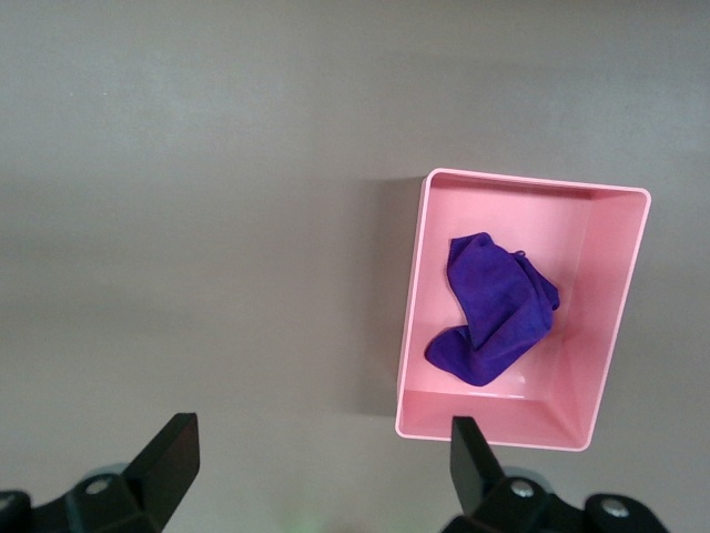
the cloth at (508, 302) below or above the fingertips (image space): above
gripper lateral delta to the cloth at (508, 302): right by 20.8 cm
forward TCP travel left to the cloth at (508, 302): 38.4 cm
